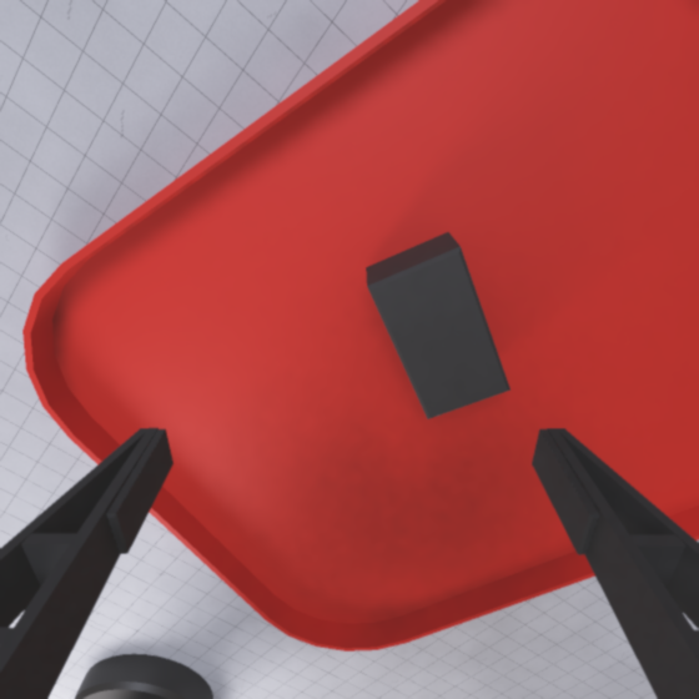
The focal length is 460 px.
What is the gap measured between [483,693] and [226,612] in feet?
0.615

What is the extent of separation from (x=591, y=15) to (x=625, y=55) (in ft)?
0.058

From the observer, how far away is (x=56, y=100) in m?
0.164

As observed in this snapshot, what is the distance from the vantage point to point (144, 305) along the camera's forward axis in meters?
0.194

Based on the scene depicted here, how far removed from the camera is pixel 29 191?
0.178m

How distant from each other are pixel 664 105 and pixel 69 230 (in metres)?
0.223

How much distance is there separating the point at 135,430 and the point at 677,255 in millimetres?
246

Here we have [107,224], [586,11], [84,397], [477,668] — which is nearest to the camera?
[586,11]

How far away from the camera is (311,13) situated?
0.152 meters

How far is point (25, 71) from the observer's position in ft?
0.526

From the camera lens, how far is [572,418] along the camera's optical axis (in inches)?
8.50

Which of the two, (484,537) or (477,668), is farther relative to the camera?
(477,668)

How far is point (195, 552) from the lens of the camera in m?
0.238

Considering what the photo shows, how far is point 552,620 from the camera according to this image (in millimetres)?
285

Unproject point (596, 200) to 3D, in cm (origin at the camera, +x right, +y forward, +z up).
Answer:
(9.2, 17.3, 5.5)

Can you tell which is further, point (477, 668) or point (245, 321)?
point (477, 668)

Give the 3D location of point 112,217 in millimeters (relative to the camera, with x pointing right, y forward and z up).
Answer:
(-92, 182, 51)
